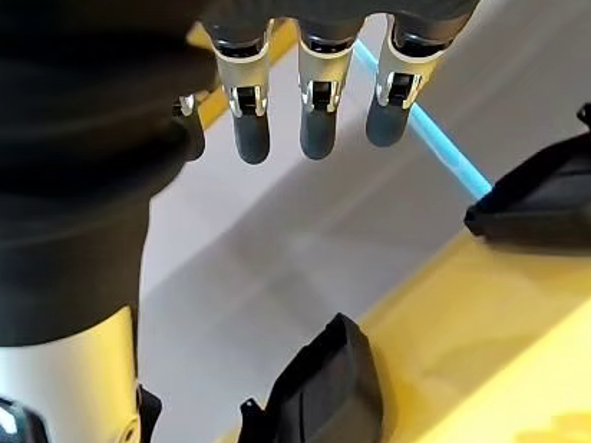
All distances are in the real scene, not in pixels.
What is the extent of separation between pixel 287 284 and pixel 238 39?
0.720m

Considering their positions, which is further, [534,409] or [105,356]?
[534,409]

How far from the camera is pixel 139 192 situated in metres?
0.060

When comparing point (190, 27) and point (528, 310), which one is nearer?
point (190, 27)

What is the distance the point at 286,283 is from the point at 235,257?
0.356 feet

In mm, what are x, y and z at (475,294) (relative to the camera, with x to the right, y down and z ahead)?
(139, 57, 347)

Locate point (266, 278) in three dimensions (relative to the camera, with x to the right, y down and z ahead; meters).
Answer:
(-0.055, 0.109, 0.850)

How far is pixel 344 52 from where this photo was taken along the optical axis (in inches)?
6.26

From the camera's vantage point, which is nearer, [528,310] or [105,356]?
[105,356]

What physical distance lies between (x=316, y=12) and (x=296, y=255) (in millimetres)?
755

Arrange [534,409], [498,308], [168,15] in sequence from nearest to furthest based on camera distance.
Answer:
[168,15], [534,409], [498,308]

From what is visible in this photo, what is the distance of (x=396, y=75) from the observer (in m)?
0.151

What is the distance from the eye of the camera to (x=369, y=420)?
247 mm

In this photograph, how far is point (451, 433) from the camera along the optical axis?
218 millimetres

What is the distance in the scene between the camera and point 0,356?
2.60 inches

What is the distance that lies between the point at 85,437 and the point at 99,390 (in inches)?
0.42

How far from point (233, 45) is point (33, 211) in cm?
11.1

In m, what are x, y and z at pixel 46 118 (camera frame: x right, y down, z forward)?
(-0.027, -0.011, 0.049)

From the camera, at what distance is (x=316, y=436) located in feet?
0.787

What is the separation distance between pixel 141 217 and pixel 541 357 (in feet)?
0.707

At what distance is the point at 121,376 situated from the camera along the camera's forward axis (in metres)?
0.076

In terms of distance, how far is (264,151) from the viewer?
19.8cm

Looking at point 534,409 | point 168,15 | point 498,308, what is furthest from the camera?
point 498,308
